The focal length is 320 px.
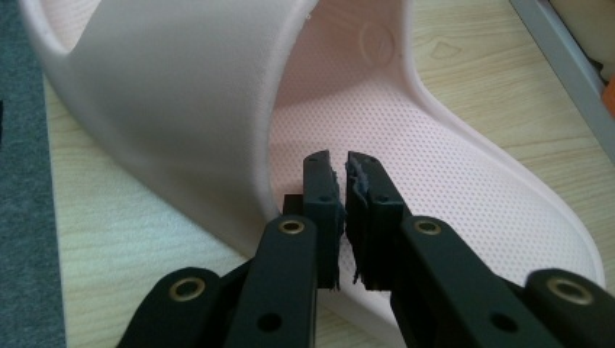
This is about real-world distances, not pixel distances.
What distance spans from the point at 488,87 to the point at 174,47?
16.7cm

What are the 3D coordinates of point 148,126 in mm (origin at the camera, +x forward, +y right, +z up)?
(100, -51, 15)

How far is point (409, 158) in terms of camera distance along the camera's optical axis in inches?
5.35

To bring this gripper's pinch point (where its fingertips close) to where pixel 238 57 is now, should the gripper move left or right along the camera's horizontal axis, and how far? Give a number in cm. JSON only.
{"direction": "left", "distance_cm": 2.7}

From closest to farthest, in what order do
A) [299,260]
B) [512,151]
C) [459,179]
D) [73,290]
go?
1. [299,260]
2. [73,290]
3. [459,179]
4. [512,151]

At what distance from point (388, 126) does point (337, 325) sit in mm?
84

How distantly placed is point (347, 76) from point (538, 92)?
12.3cm

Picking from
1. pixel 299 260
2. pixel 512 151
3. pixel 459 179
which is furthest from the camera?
pixel 512 151

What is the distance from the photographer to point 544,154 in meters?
0.170

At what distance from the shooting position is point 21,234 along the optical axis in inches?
26.75

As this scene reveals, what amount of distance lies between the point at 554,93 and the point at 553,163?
4.8 cm

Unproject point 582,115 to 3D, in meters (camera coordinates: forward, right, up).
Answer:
(0.184, 0.161, 0.035)

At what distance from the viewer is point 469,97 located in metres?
0.173

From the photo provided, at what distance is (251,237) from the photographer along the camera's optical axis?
97mm

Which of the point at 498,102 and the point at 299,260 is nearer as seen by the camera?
the point at 299,260

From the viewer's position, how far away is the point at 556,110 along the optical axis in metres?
0.181

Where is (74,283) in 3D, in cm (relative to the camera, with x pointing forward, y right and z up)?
(11.1, -8.3, -3.9)

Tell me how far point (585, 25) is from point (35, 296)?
92.8 cm

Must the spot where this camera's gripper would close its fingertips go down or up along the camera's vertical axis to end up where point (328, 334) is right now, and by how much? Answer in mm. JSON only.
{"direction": "down", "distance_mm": 55}

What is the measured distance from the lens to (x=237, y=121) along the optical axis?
0.082 meters

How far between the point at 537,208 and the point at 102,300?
0.602 feet

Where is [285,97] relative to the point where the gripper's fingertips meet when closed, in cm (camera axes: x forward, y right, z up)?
(2.9, -2.0, 3.6)

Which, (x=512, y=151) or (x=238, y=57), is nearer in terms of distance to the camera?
(x=238, y=57)

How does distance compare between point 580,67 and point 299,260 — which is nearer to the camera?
point 299,260

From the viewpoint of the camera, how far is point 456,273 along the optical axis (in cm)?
5.8

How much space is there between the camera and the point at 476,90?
0.175 meters

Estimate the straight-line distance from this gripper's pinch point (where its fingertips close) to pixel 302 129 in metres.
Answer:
0.034
